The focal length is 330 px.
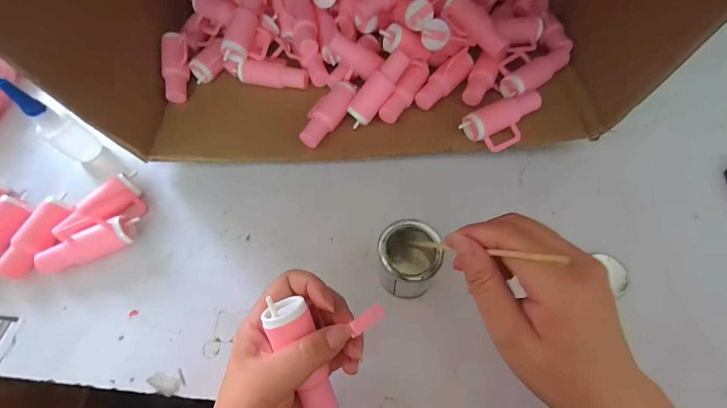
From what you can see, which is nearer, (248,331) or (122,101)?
(248,331)

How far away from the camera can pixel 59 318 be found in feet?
1.001

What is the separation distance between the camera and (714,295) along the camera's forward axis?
0.976 ft

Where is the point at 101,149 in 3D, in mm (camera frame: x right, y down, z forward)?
(-313, -65, 395)

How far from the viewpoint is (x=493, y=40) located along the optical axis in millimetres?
350

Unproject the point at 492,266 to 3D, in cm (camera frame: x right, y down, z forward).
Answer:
(7.2, 3.5, 18.7)

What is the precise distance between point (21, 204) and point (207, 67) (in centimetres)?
24.0

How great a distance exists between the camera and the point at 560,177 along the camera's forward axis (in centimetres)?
34.3

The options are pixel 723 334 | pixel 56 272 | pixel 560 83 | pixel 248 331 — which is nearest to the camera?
pixel 248 331

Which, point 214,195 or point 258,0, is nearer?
point 214,195

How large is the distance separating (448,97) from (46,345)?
45.7 cm

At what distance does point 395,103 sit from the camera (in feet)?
1.203

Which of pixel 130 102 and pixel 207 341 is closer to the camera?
pixel 207 341

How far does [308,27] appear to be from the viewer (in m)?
0.392

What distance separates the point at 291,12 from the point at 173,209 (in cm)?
26.0

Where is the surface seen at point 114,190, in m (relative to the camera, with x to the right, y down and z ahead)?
(-0.257, -0.014, 0.342)

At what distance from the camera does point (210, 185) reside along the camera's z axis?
361 mm

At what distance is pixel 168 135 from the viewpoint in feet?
1.244

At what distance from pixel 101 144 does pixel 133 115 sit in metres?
0.050

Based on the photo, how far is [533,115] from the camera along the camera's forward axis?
367 mm

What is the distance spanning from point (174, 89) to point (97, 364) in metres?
0.295

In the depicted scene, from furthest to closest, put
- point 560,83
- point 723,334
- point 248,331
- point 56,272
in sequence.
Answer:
point 560,83, point 56,272, point 723,334, point 248,331

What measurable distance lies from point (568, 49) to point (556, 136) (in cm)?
11.1
